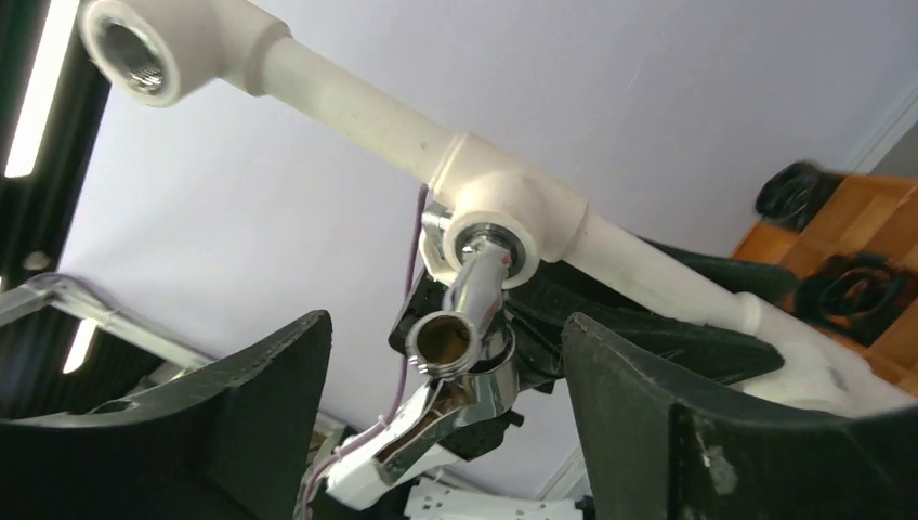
Q1. The open threaded port near [135, 60] is to the right of the end effector, true?
A1. Nope

Q2. How far must I translate sideways so my jaws align with the shiny silver faucet near [468, 345]?
A2. Right by 0.007 meters

Q3. How far does the hand need to go straight ahead to be even with the open threaded port near [135, 60]?
A3. 0.082 meters

